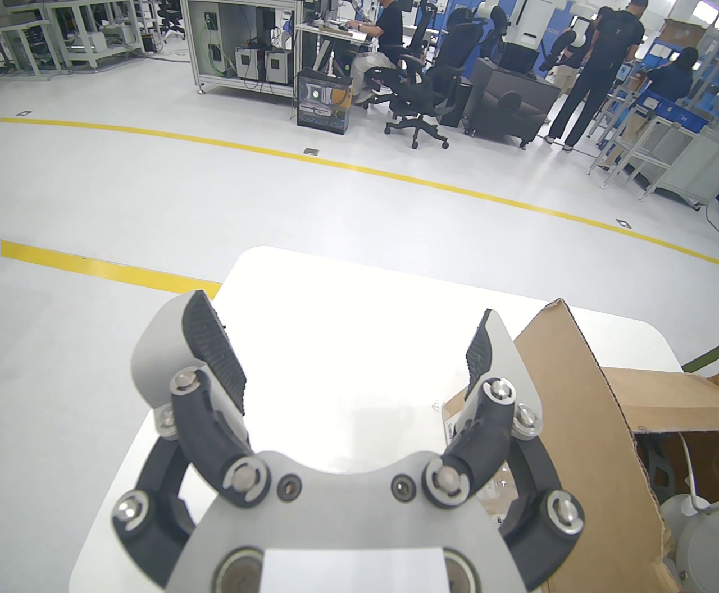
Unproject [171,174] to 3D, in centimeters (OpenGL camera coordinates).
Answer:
(-118.5, 82.6, -171.1)

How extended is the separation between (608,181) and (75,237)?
175.39 inches

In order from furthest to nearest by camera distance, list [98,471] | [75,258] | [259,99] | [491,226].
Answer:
[259,99], [491,226], [75,258], [98,471]

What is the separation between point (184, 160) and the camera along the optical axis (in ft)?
5.982

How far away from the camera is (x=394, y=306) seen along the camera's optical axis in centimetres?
51.6

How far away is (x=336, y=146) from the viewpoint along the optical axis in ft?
7.370

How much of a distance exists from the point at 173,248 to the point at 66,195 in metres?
0.876

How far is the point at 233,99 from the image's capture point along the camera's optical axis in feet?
8.594

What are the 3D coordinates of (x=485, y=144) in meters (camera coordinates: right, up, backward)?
(1.422, 1.656, -2.781)

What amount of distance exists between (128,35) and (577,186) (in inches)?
229.28

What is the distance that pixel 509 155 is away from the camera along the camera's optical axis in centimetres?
270.7

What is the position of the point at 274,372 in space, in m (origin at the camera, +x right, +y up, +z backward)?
(-0.116, -0.111, -0.408)

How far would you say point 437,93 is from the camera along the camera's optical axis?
233.8 centimetres

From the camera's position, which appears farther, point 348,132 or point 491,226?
point 348,132

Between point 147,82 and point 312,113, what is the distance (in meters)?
1.932

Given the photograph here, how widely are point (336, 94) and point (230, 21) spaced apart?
1.404 meters

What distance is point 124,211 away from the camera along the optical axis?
1.451 meters

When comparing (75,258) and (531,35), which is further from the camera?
(531,35)

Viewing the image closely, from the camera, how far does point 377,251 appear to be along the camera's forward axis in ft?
5.046

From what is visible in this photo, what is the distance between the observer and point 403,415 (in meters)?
0.393

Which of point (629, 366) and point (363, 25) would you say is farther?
point (363, 25)

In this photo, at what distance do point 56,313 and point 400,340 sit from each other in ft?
4.787

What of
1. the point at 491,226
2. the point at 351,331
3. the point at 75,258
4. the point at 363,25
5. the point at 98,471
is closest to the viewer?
the point at 351,331
